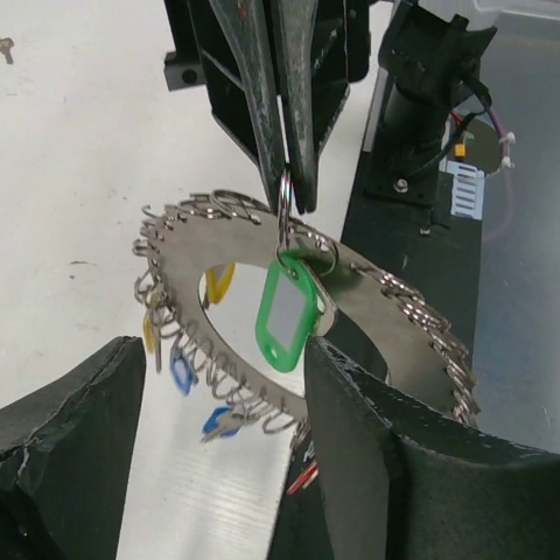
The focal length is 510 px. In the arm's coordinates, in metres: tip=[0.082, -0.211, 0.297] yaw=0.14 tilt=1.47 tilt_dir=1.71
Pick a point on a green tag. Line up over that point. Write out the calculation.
Green tag: at (287, 309)
Where the gripper would land: (226, 516)
Gap right in the picture: about 0.021 m
Gap up in the picture: about 0.018 m
Picture right, in the arm's axes = (cos(yaw), sin(yaw)) = (cos(0.14), sin(0.14)) = (0.990, 0.140)
Picture up, in the arm's axes = (-sin(yaw), cos(yaw)) = (-0.140, 0.990)
Move = gap right * picture right + gap up * picture up = 0.021 * (0.990, 0.140) + 0.018 * (-0.140, 0.990) = (0.018, 0.021) m
Goal = tip + move = (0.082, -0.211) + (0.018, 0.021) = (0.100, -0.190) m
Distance to move = sqrt(0.018^2 + 0.021^2) = 0.028 m
Lined up already (within 0.02 m)? 0.028 >= 0.02, so no
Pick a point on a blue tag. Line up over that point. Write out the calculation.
Blue tag: at (229, 432)
Where the gripper would land: (226, 516)
Gap right in the picture: about 0.003 m
Gap up in the picture: about 0.061 m
Picture right, in the arm's axes = (cos(yaw), sin(yaw)) = (cos(0.14), sin(0.14)) = (0.990, 0.140)
Picture up, in the arm's axes = (-sin(yaw), cos(yaw)) = (-0.140, 0.990)
Move = gap right * picture right + gap up * picture up = 0.003 * (0.990, 0.140) + 0.061 * (-0.140, 0.990) = (-0.006, 0.061) m
Goal = tip + move = (0.082, -0.211) + (-0.006, 0.061) = (0.076, -0.150) m
Distance to move = sqrt((-0.006)^2 + 0.061^2) = 0.061 m
Lined up already (within 0.02 m)? 0.061 >= 0.02, so no
